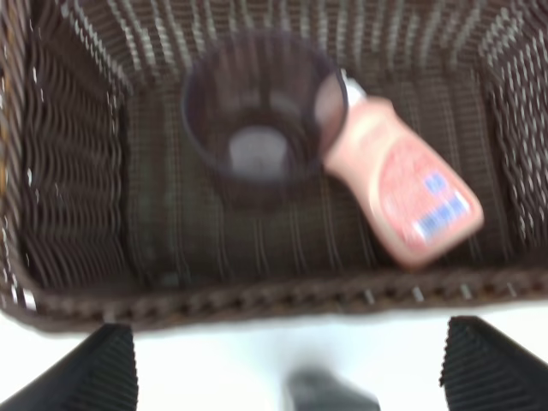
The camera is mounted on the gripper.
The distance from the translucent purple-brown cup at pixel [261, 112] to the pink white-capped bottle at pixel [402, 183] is 10.7 centimetres.
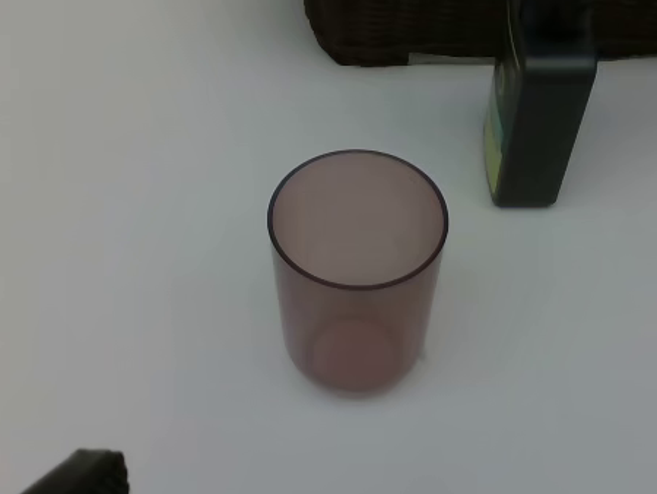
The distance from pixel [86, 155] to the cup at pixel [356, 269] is 18.1 centimetres.
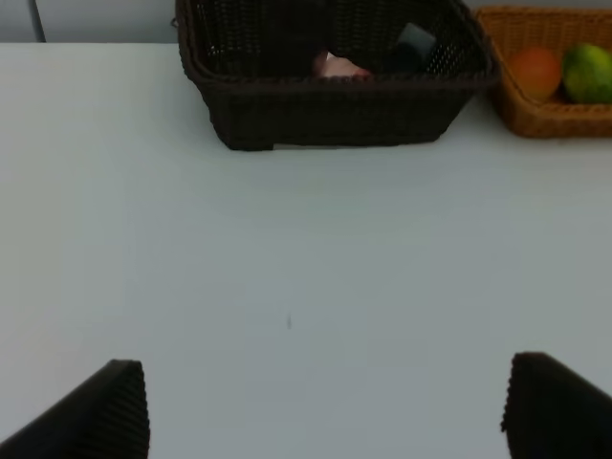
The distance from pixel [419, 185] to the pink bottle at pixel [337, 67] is 15.3 centimetres.
